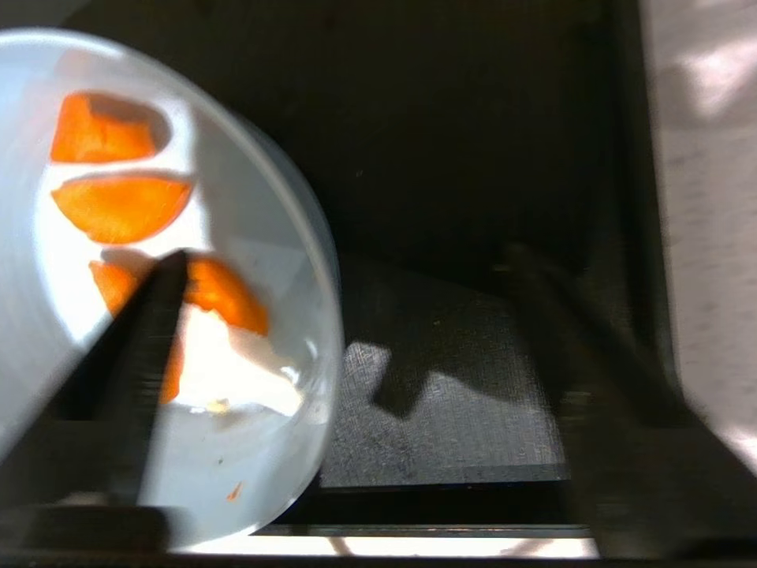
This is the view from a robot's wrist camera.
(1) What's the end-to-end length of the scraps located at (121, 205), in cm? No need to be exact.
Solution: 3
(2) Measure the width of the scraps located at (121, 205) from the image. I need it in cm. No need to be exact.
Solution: 2
